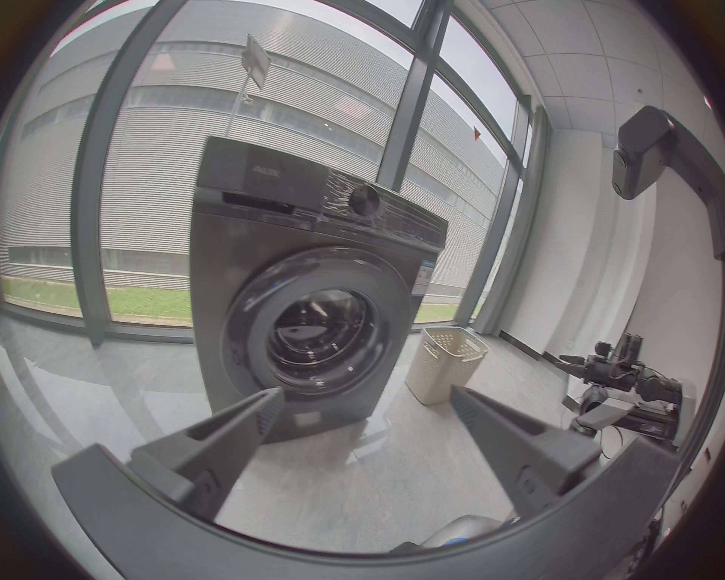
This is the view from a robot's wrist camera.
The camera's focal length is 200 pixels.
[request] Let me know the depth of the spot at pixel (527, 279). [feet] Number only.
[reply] 6.0
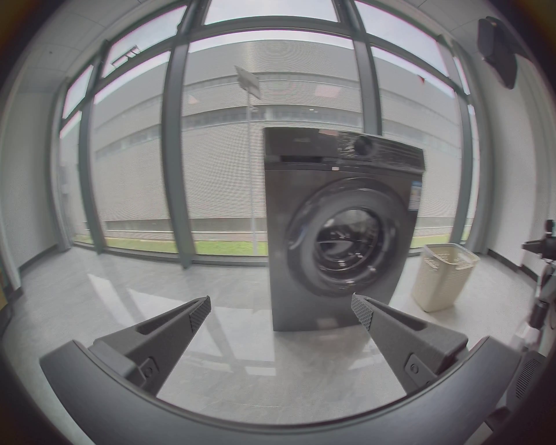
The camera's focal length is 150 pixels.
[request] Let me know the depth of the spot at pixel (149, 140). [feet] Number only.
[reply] 3.0
